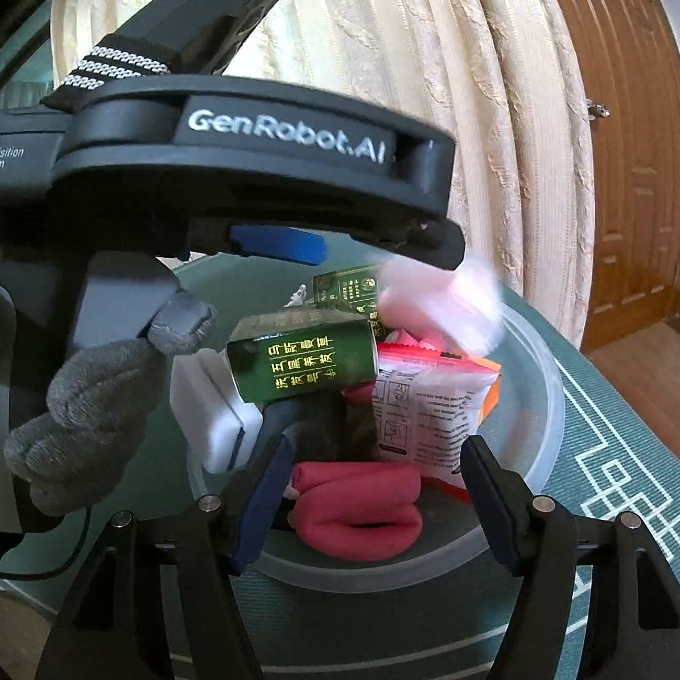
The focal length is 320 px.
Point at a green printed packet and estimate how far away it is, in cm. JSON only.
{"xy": [295, 350], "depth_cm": 14.5}
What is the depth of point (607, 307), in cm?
104.7
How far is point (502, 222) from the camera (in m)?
0.64
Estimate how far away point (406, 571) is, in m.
0.10
